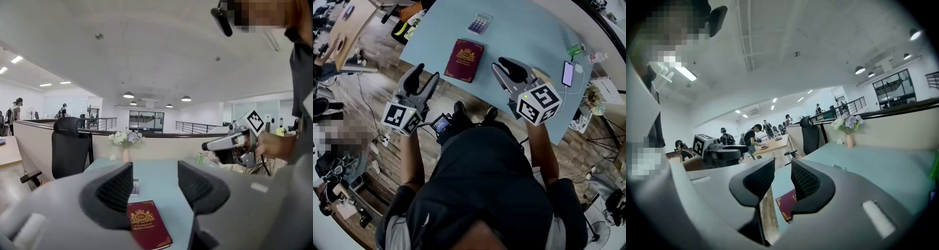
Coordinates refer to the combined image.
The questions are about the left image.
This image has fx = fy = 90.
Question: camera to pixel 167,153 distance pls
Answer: Roughly 95.1cm from the viewpoint.

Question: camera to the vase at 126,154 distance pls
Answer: Roughly 80.5cm from the viewpoint.

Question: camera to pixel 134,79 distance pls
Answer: Roughly 435.6cm from the viewpoint.

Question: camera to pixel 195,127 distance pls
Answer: Roughly 549.9cm from the viewpoint.

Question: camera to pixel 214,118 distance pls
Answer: Roughly 425.4cm from the viewpoint.

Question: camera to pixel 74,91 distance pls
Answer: Roughly 379.9cm from the viewpoint.

